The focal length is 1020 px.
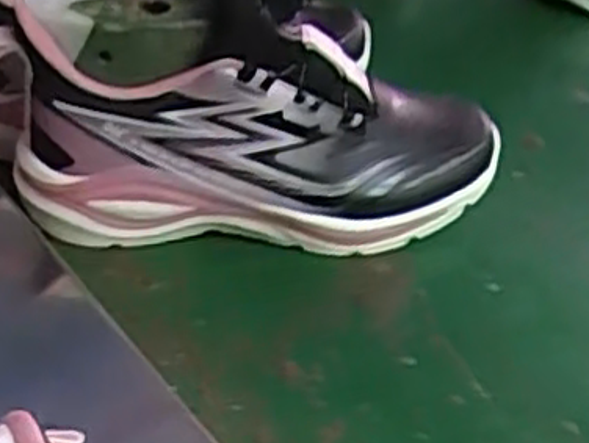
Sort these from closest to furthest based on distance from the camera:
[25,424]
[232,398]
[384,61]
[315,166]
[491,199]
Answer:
1. [25,424]
2. [232,398]
3. [315,166]
4. [491,199]
5. [384,61]

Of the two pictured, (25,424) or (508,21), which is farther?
(508,21)

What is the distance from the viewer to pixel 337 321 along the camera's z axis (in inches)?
19.52

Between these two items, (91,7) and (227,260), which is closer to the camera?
(91,7)

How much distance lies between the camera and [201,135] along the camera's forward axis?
49.5 cm

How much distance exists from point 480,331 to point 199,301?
13.7 centimetres

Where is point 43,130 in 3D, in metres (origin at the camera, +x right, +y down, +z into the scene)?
(-0.123, -0.045, 0.496)

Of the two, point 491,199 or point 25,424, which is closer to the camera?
point 25,424

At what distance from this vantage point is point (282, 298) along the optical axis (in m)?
0.510

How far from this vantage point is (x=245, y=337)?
0.487m

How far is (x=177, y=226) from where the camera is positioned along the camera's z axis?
0.524m

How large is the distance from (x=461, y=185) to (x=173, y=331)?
0.547 feet

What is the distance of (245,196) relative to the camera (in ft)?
1.693

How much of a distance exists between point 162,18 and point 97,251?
13.0 centimetres

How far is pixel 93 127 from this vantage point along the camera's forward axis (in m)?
0.487

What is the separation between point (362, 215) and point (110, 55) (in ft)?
0.487

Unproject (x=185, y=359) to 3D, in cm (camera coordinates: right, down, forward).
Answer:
(-5.1, 6.5, 47.6)

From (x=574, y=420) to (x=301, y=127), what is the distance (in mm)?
185

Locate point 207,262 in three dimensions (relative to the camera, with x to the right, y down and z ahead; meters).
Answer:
(-0.045, 0.021, 0.531)

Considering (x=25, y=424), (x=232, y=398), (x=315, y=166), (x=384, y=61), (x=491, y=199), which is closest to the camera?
(x=25, y=424)

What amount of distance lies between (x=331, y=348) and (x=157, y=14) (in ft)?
0.575

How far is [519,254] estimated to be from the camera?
0.546 metres

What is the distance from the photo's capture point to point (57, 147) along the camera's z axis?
492 millimetres
